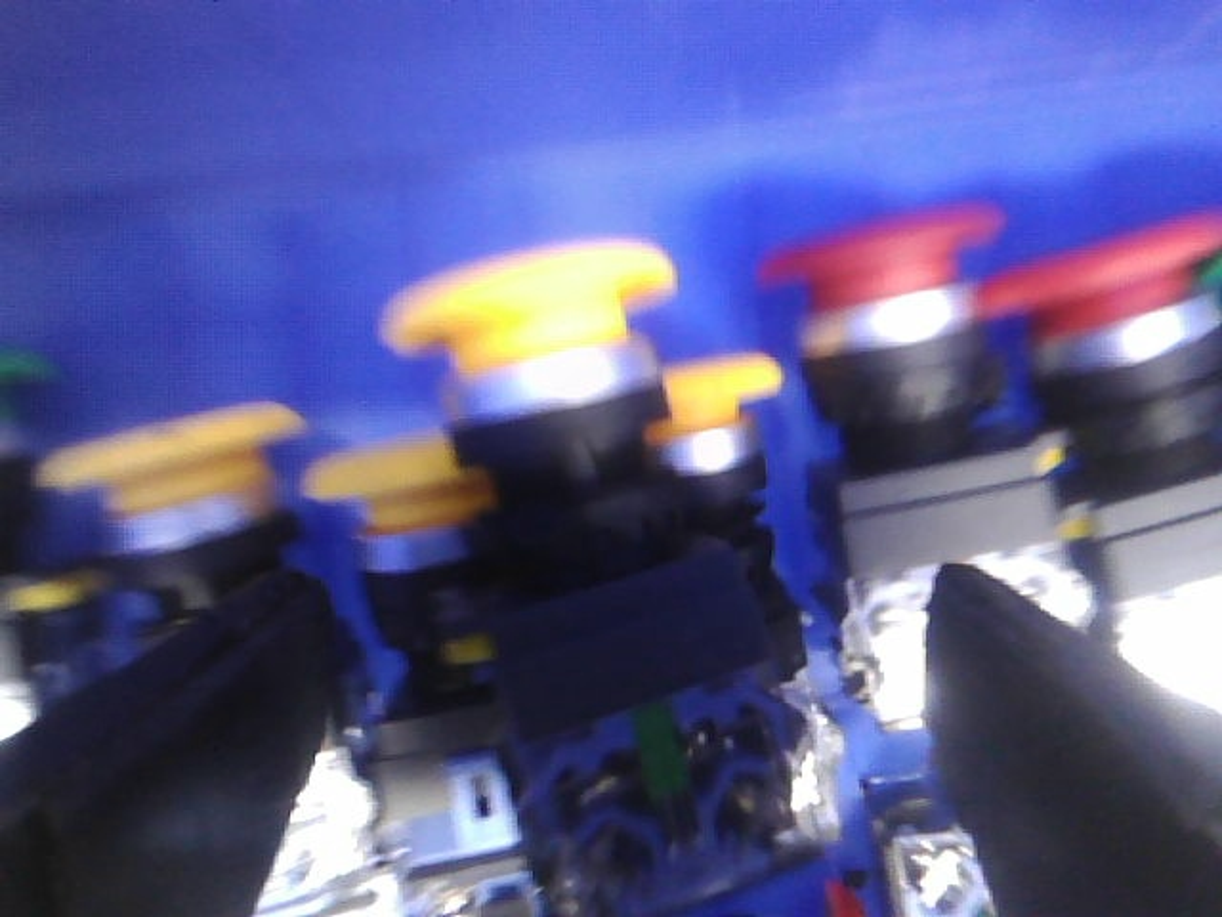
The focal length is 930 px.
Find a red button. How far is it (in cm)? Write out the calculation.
Location: (898, 256)
Endpoints: (876, 223), (893, 296)
Size in the image = √((893 − 876)² + (296 − 223)²) = 75 px
True size ≈ 1.2 cm
Distance = focal length × true size / size in the image = 930 × 1.2 / 75 = 14.9 cm
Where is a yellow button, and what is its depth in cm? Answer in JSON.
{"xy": [503, 310], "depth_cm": 11.0}
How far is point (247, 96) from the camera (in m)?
0.135
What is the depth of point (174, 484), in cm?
14.2
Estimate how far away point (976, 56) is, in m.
0.151
